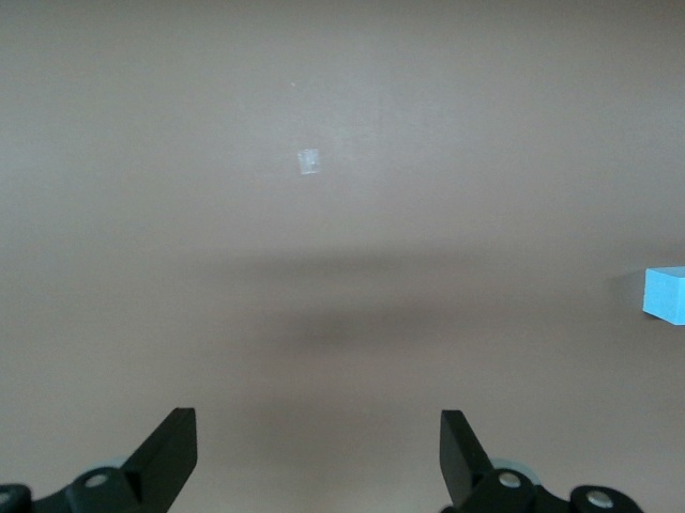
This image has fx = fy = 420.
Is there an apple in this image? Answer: nope
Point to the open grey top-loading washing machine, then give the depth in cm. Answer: not found
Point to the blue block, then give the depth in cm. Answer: (666, 294), 51.4cm
